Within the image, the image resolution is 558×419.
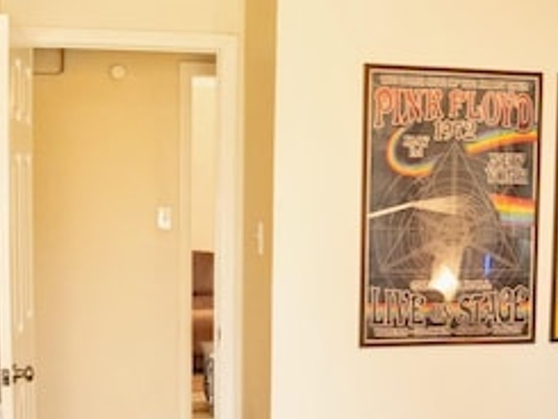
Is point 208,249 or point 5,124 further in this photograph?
point 208,249

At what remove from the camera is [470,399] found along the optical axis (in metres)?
3.48

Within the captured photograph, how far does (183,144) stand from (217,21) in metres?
1.24

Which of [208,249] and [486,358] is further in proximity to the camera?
[208,249]

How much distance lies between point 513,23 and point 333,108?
726 millimetres

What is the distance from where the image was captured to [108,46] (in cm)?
388

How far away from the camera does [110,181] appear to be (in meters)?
5.06

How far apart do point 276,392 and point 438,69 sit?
125cm

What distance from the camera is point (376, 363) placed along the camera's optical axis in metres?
3.42

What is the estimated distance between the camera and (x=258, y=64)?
12.0 ft

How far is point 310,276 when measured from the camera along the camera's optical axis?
3.37m

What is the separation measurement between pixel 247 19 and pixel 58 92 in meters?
1.47

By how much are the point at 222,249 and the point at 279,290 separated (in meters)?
0.75

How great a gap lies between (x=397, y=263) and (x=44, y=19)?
5.39 ft

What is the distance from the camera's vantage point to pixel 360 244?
338 centimetres

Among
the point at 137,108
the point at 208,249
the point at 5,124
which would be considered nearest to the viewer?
the point at 5,124

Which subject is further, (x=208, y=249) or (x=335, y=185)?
(x=208, y=249)

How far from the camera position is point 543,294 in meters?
3.52

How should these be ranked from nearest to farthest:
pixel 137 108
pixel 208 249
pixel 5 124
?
pixel 5 124 < pixel 137 108 < pixel 208 249

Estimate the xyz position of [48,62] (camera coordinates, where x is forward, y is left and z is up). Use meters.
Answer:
(4.98, 1.12, 0.71)

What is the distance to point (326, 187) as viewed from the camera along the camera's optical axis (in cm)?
337

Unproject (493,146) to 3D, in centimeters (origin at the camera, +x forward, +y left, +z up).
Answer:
(346, -76, 22)

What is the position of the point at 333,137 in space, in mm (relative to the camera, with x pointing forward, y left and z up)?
(3362, -188, 242)
